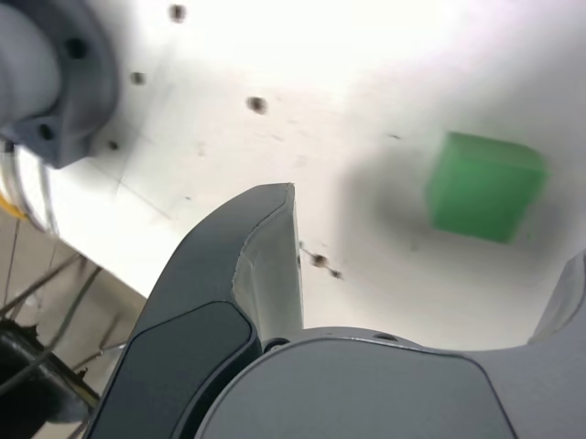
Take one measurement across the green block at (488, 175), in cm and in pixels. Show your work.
Real size: about 5.0 cm
Edge pixels: (476, 236), (495, 141)
Apparent size = sqrt((495 - 476)^2 + (236 - 141)^2) = 97 px
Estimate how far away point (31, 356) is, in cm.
121.0
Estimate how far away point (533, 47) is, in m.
0.167
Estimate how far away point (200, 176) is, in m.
0.255
